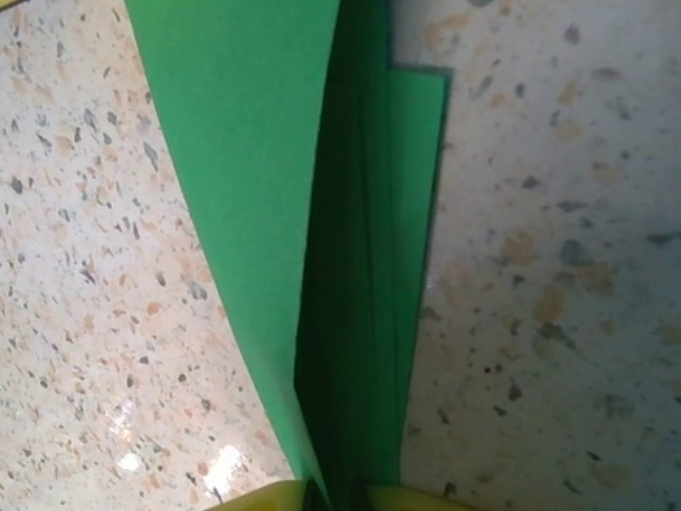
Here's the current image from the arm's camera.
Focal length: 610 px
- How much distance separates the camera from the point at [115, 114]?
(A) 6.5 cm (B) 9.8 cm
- B
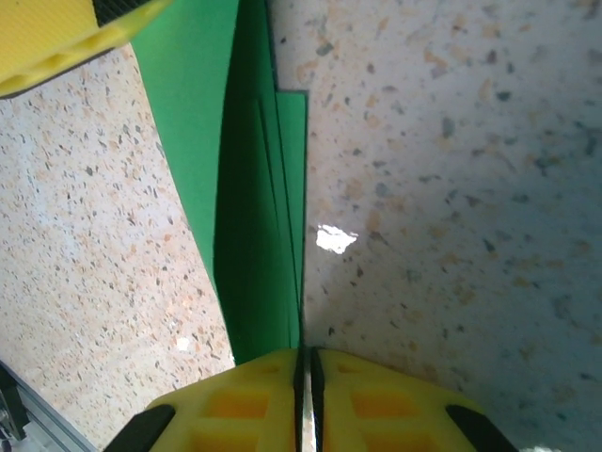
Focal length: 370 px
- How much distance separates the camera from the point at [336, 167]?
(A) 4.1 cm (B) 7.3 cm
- B
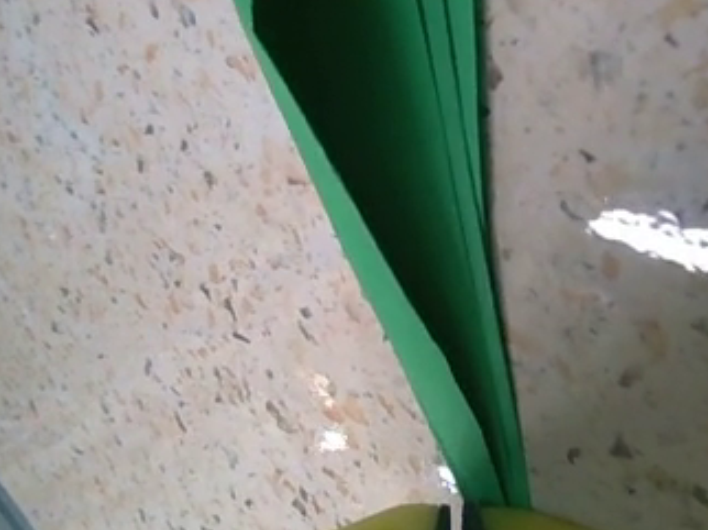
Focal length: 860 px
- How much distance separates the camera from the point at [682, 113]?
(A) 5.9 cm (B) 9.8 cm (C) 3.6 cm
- A
